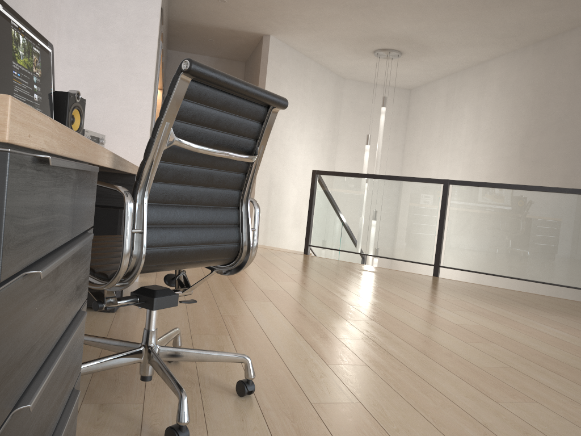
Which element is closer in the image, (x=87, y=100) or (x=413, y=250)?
(x=87, y=100)

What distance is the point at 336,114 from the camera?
831 cm

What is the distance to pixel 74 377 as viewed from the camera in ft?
3.18

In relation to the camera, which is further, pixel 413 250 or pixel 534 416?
pixel 413 250

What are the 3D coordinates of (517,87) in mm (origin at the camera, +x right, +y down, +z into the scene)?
(2712, -1554, 6005)

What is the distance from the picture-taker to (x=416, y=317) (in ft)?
10.4

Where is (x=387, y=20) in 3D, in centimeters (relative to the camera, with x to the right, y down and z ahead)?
(107, -217, 555)

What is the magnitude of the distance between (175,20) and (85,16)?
3.29 m

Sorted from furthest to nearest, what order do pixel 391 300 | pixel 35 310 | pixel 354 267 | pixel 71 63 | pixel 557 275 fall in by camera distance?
pixel 354 267 → pixel 557 275 → pixel 391 300 → pixel 71 63 → pixel 35 310

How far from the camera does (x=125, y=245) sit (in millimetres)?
1235

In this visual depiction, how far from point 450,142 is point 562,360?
5.24 metres

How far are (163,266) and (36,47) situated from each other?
137 centimetres

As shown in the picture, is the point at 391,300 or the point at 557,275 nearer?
the point at 391,300

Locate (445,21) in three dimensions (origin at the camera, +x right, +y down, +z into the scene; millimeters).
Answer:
(1667, -2106, 5405)

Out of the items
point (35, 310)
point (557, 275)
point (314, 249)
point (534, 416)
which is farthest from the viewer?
point (314, 249)

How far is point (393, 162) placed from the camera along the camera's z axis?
8727 mm

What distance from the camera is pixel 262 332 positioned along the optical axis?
2474 millimetres

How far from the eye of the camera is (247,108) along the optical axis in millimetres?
1513

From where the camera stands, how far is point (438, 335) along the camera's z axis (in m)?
2.76

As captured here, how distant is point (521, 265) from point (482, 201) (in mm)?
708

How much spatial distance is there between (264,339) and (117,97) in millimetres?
1925

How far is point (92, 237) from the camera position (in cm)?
94

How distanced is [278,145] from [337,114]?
185 cm
